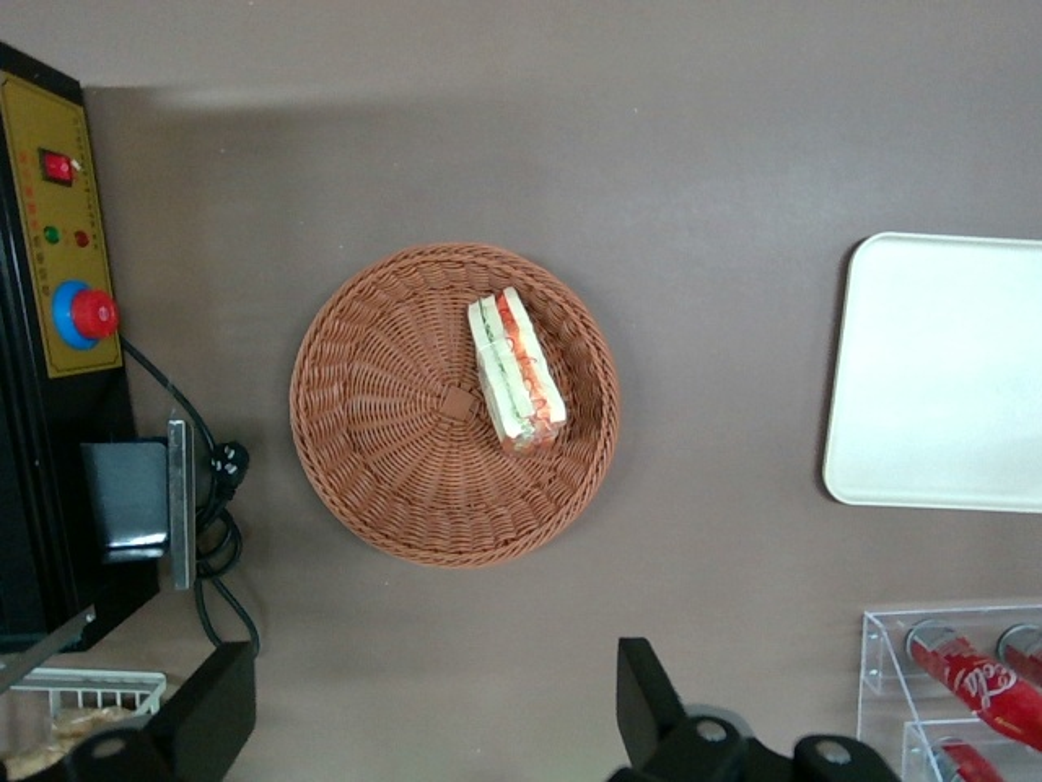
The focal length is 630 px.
Q1. Set down on a tray, which would leave more free space on it, the reddish-brown wicker basket at <383, 473> or the triangular white-bread sandwich?
A1. the triangular white-bread sandwich

Q2. To fill a windowsill from end to end, which would you need a smaller number of, the reddish-brown wicker basket at <383, 473> or the triangular white-bread sandwich?
A2. the reddish-brown wicker basket

